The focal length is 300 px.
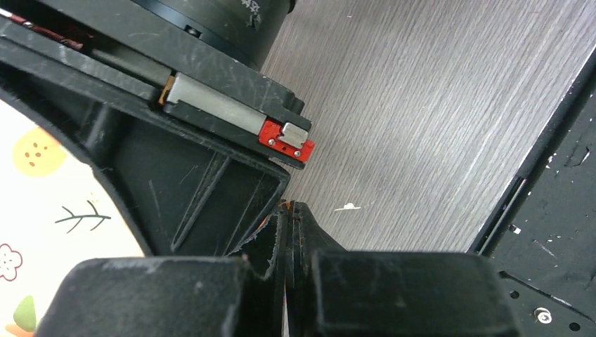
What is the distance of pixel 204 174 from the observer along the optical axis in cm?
11.4

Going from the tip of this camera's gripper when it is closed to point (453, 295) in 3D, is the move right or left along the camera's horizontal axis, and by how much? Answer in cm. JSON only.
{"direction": "right", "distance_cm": 1.9}

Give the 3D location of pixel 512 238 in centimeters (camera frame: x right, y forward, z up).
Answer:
(16.7, 23.4, -5.4)

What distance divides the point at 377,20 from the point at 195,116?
0.745 ft

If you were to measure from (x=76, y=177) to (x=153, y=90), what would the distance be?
0.487 feet

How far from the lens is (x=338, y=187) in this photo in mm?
278

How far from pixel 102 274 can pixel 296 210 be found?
9.5 centimetres

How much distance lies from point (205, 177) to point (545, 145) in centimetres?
24.7

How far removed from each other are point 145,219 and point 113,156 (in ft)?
0.085

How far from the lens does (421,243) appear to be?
0.257m

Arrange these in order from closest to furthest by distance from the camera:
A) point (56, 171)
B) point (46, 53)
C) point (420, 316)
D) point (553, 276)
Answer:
point (420, 316) → point (46, 53) → point (56, 171) → point (553, 276)

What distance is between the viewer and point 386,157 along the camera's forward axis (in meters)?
0.262

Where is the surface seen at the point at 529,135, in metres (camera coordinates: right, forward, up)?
(0.175, 0.227, 0.026)

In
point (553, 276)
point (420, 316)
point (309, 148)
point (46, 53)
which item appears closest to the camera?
point (420, 316)

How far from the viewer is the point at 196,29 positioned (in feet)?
0.284

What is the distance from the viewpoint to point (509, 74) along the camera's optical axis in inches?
9.04

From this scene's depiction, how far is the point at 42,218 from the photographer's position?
18.6 centimetres

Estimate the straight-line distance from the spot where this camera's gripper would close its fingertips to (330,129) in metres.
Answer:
0.143

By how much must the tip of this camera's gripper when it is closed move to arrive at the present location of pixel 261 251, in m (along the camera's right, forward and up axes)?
(-0.007, -0.066, -0.004)

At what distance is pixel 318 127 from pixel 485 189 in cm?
14.7

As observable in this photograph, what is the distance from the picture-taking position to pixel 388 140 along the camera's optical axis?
0.857 ft

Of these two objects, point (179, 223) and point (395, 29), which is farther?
point (395, 29)

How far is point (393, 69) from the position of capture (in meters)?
0.257

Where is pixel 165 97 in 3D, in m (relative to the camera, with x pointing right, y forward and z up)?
(-0.038, 0.086, 0.020)

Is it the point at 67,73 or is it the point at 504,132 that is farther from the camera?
the point at 504,132

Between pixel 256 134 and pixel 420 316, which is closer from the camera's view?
pixel 420 316

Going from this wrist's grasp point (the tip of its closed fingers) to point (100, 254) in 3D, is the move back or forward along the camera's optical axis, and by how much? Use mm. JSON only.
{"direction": "forward", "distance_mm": 40}
